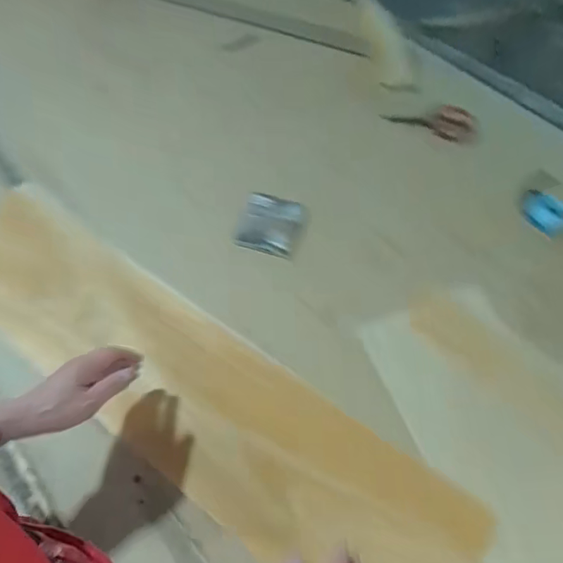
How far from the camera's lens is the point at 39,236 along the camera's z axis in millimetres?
831

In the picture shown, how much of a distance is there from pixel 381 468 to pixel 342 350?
21.8cm

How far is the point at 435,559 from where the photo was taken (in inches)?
23.47

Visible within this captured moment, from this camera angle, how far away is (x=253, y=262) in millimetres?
882

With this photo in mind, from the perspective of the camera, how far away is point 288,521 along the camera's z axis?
24.64 inches

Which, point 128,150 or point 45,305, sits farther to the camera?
point 128,150

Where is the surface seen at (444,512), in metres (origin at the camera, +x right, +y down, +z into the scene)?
(0.218, 0.310, 0.610)

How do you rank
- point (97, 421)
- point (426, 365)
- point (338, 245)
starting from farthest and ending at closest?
point (338, 245) → point (426, 365) → point (97, 421)

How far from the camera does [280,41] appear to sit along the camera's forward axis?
158.0cm

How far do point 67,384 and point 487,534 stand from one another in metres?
0.56

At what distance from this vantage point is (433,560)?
1.956 feet

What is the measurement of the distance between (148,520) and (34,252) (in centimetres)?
50.3

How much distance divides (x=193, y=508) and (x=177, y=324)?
0.28 meters

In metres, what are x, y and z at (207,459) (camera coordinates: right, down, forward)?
(-0.107, 0.258, 0.658)

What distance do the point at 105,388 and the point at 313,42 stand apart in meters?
1.22

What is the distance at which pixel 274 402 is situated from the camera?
68.3 cm

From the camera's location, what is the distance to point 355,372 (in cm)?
79.0

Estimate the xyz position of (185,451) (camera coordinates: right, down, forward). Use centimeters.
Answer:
(-14.0, 24.7, 66.1)

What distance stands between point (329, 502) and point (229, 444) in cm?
16.2

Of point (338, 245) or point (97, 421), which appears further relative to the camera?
point (338, 245)

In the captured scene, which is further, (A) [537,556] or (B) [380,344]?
(B) [380,344]

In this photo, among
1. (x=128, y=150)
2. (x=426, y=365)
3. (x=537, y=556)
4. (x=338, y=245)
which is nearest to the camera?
(x=537, y=556)

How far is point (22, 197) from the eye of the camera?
891 mm
